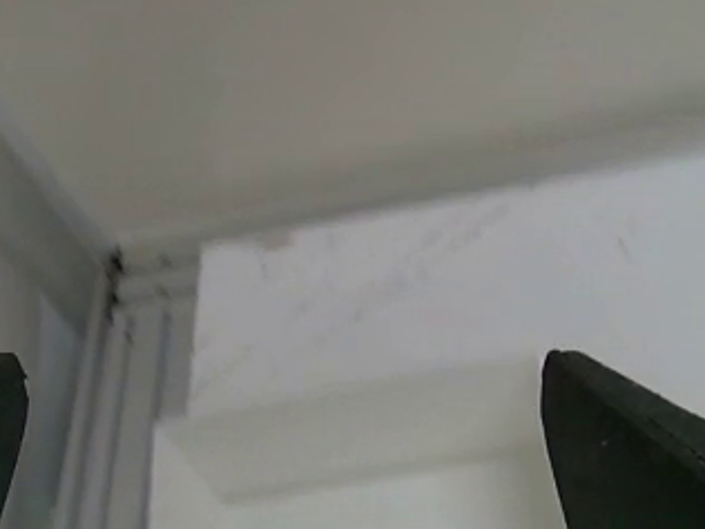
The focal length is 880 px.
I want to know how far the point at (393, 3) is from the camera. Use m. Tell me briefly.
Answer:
It's 0.529 m away.
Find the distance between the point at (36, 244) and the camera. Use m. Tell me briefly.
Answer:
It's about 0.690 m away.
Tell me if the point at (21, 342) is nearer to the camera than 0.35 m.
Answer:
No
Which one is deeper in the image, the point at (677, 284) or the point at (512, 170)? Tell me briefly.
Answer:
The point at (512, 170) is more distant.
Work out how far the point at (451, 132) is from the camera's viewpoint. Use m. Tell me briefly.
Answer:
Estimated at 0.617 m.
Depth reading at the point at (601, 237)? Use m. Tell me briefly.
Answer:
It's 0.576 m away.
